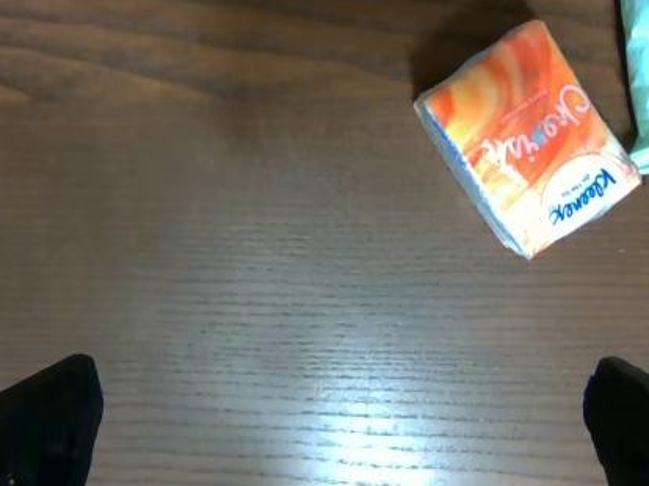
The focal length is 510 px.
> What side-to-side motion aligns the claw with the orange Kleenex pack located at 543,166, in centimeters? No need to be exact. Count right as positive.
+7
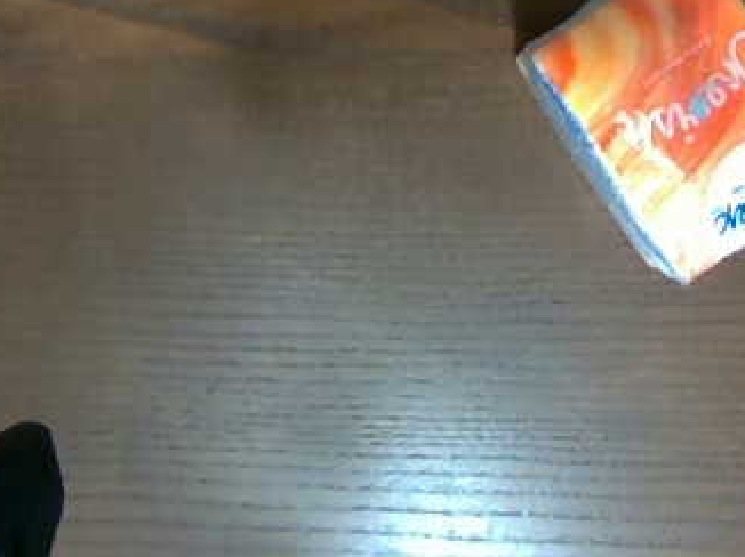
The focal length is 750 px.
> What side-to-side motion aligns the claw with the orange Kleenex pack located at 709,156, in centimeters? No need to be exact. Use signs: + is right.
+7
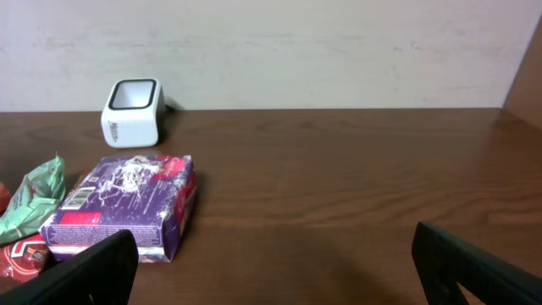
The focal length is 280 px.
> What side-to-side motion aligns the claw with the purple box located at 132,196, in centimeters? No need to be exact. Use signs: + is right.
-14
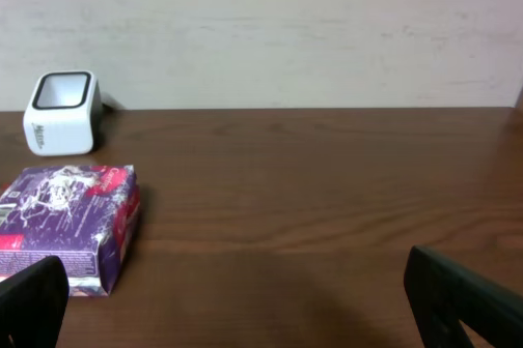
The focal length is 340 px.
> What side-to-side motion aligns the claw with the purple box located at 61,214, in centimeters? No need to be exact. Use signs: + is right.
-14
